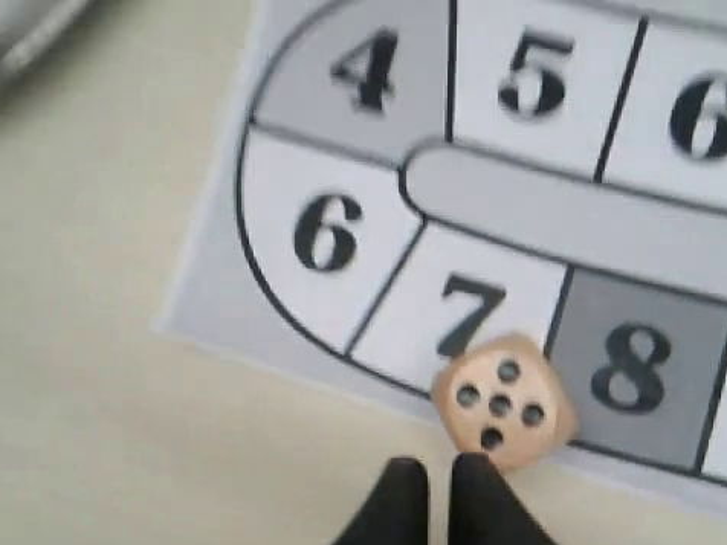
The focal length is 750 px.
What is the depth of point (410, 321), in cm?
21.3
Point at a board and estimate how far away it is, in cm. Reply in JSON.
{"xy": [662, 194], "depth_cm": 20.7}
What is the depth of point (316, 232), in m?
0.219
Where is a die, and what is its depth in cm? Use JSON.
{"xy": [501, 403], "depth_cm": 18.3}
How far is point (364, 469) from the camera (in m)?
0.211
